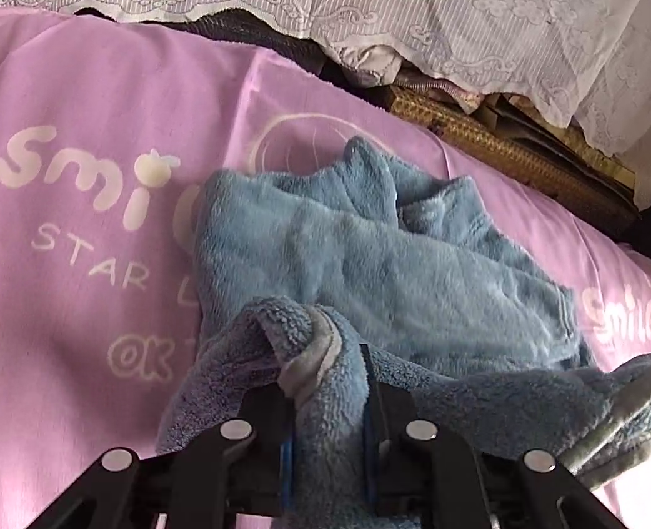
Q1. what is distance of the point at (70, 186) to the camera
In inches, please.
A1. 8.7in

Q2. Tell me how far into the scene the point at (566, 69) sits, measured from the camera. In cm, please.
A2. 45.6cm

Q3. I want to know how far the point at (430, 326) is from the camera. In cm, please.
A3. 24.7cm

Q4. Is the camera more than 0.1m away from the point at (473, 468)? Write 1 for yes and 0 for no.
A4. 0

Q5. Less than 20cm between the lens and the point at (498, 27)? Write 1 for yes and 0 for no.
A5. 0

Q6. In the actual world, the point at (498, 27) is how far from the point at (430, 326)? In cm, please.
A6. 46.7cm

